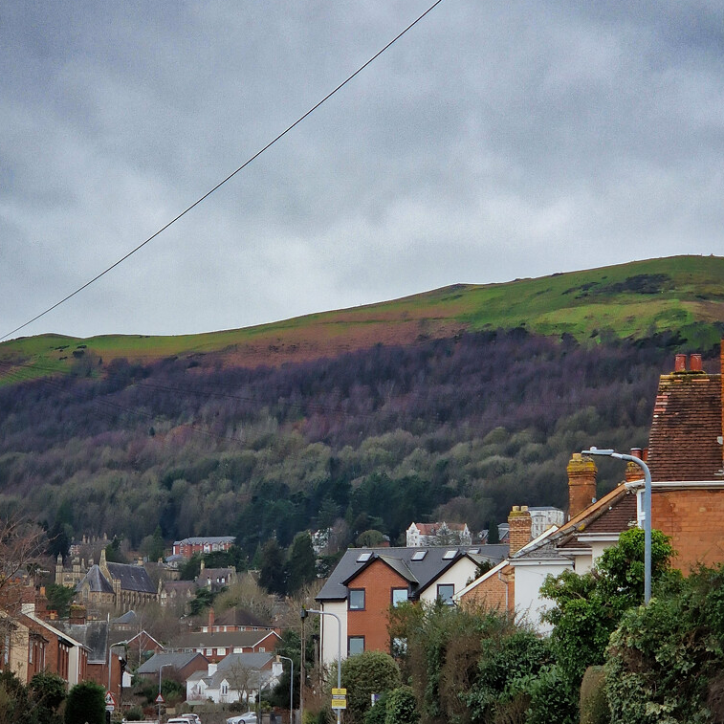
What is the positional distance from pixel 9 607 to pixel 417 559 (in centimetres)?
3279

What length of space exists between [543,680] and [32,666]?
45778 mm

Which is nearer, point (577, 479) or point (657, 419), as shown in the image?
point (657, 419)

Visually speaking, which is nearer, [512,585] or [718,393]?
[718,393]

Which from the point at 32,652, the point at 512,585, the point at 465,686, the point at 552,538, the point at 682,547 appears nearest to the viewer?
the point at 682,547

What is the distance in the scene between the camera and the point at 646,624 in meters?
19.0

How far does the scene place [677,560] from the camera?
25.9m

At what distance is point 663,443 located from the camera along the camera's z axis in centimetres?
2669

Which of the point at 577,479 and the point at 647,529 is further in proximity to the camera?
the point at 577,479

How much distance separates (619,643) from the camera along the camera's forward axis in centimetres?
1948

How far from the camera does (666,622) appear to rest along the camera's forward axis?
1855 cm

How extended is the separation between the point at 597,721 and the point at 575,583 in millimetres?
3452

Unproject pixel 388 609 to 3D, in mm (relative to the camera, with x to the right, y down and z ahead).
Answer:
(813, 7525, 38830)

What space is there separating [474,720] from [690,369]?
9781mm

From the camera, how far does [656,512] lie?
2612 cm

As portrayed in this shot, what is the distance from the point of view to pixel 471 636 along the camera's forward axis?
31071mm

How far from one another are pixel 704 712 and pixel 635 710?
1273 mm

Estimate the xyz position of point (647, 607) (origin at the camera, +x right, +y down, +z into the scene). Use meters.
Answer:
(4.29, 3.69, 19.24)

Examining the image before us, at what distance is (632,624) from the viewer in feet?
62.9

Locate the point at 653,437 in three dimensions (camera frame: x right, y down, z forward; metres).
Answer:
(6.16, 1.60, 27.11)

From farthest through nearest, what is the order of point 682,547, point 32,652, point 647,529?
point 32,652 > point 682,547 > point 647,529

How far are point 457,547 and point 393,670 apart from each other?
21198 mm

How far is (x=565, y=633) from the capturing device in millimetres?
24147
